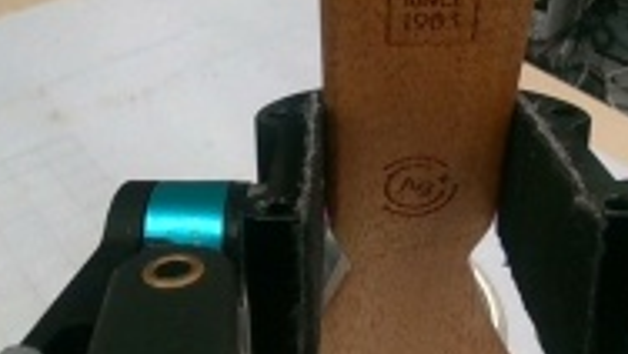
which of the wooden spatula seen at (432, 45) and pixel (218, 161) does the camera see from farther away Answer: The farther one is pixel (218, 161).
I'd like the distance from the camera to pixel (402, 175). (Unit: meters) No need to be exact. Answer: It's roughly 0.09 m from the lens.
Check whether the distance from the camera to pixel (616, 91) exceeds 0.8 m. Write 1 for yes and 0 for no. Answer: 1
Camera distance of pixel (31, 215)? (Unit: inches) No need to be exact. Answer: That's 18 in.
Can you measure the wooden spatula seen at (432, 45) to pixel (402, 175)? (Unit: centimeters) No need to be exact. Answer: The distance is about 2 cm.
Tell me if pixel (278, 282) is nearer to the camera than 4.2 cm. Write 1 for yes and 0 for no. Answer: 0
